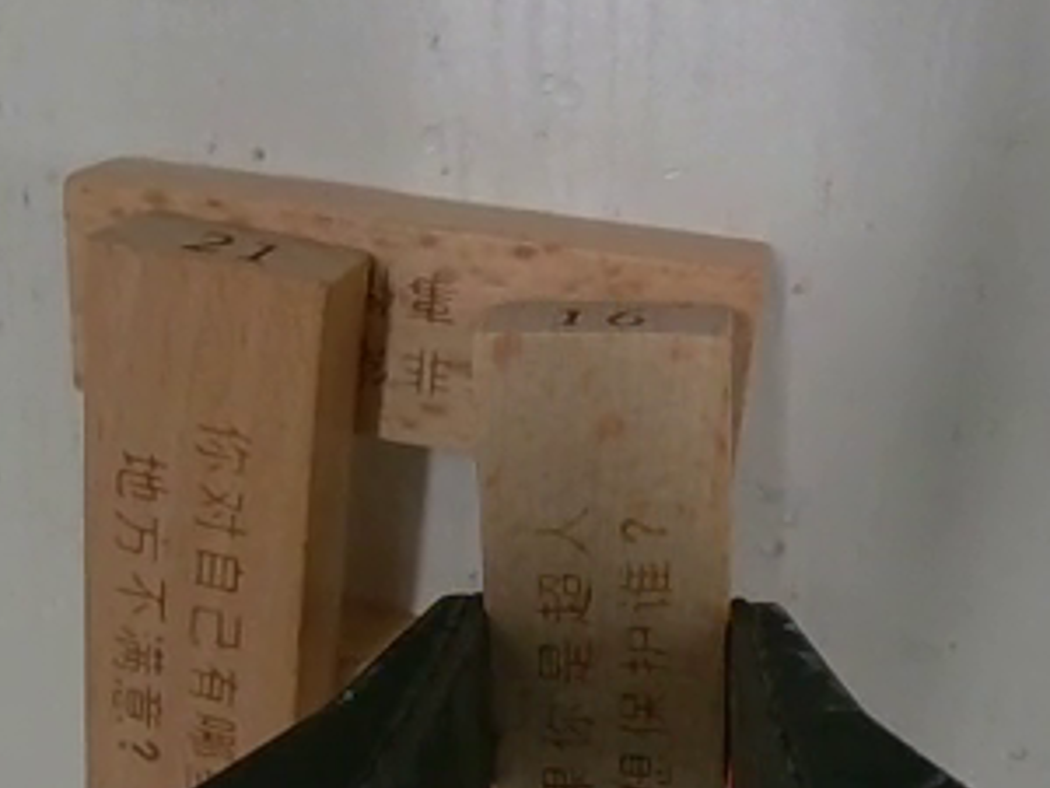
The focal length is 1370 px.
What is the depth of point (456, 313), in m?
0.143
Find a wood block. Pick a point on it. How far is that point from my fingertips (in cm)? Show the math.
Where the fingertips would meet: pixel (607, 631), depth ≈ 14.9 cm
Wood block: pixel (218, 330), depth ≈ 13.2 cm
Ahead = object depth - fingertip depth = 13.2 - 14.9 = -1.7 cm
Right of the fingertips ≈ -3.7 cm
Down from the fingertips ≈ -3.1 cm
Straight-line distance = sqrt(ahead^2 + right^2 + down^2) = sqrt((-1.7)^2 + (-3.7)^2 + (-3.1)^2) = 5.1 cm
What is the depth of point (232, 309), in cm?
13.1
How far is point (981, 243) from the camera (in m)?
0.148
